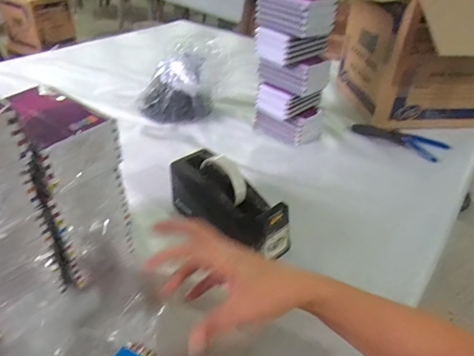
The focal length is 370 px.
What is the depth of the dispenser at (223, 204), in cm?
56.8
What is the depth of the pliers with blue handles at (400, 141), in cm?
84.5
